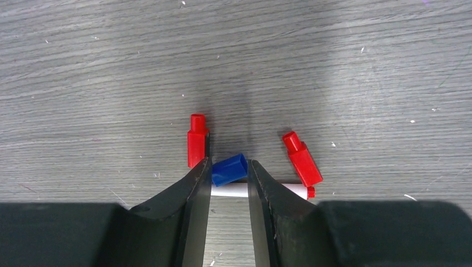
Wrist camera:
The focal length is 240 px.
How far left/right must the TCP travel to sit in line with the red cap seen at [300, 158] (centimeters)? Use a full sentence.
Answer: I need to move sideways to line up with the red cap seen at [300, 158], and the move is 4.3 centimeters right.
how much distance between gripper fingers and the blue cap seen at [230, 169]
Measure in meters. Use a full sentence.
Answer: Measured at the fingertips, my distance to the blue cap seen at [230, 169] is 0.003 meters.
